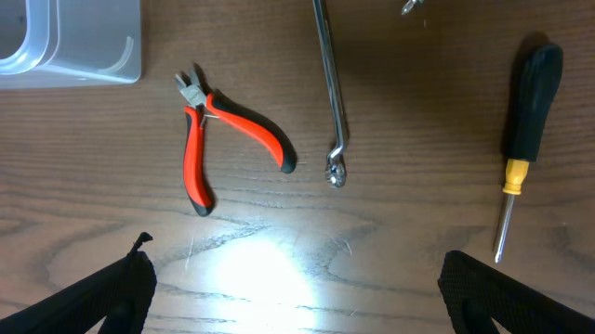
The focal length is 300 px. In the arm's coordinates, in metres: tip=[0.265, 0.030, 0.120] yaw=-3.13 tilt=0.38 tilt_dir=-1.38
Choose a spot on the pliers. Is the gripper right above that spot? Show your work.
Pliers: at (238, 116)
Spot straight below the gripper: (308, 202)
Error right in the picture ~ -0.049 m
Error up in the picture ~ 0.064 m
Picture right, in the arm's axes = (cos(yaw), sin(yaw)) = (cos(-3.13), sin(-3.13)) = (-1.000, -0.012)
Picture up, in the arm's axes = (-sin(yaw), cos(yaw)) = (0.012, -1.000)
Move = error right * picture right + error up * picture up = -0.049 * (-1.000, -0.012) + 0.064 * (0.012, -1.000) = (0.050, -0.063) m
New position = tip + move = (0.265, 0.030) + (0.050, -0.063) = (0.315, -0.033) m
Distance to move = sqrt(0.050**2 + (-0.063)**2) = 0.080 m
Lined up (within 0.02 m)? 0.080 >= 0.02, so no
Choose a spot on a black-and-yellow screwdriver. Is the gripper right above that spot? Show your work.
Black-and-yellow screwdriver: at (540, 75)
Spot straight below the gripper: (308, 202)
Error right in the picture ~ 0.149 m
Error up in the picture ~ 0.088 m
Picture right, in the arm's axes = (cos(yaw), sin(yaw)) = (cos(-3.13), sin(-3.13)) = (-1.000, -0.012)
Picture up, in the arm's axes = (-sin(yaw), cos(yaw)) = (0.012, -1.000)
Move = error right * picture right + error up * picture up = 0.149 * (-1.000, -0.012) + 0.088 * (0.012, -1.000) = (-0.148, -0.090) m
New position = tip + move = (0.265, 0.030) + (-0.148, -0.090) = (0.117, -0.060) m
Distance to move = sqrt((-0.148)**2 + (-0.090)**2) = 0.173 m
Lined up (within 0.02 m)? 0.173 >= 0.02, so no
